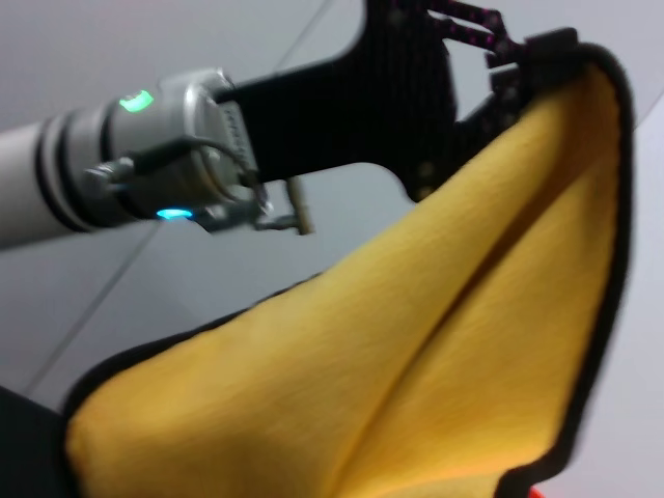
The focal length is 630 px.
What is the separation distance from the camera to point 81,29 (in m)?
0.538

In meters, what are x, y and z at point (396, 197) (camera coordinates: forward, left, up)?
(0.683, -0.063, 0.058)

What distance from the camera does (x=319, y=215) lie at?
25.86 inches

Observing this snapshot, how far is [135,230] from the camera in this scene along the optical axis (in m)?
0.594

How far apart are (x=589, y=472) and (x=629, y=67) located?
0.459 metres

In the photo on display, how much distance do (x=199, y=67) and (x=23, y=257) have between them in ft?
0.764

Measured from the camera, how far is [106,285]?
1.959 ft

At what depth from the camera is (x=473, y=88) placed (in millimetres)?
682

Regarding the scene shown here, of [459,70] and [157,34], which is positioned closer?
[157,34]

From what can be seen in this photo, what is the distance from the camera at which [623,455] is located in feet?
1.867

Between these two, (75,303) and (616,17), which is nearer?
(75,303)

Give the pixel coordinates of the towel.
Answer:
(415, 363)

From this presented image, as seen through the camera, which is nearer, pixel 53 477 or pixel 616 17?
pixel 53 477

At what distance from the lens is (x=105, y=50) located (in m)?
0.548

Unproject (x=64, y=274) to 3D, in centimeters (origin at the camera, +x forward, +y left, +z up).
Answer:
(58.2, 25.2, -2.2)

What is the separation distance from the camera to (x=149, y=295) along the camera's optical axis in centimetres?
61.4

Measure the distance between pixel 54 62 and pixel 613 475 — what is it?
0.605 m

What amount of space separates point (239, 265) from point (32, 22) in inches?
10.98
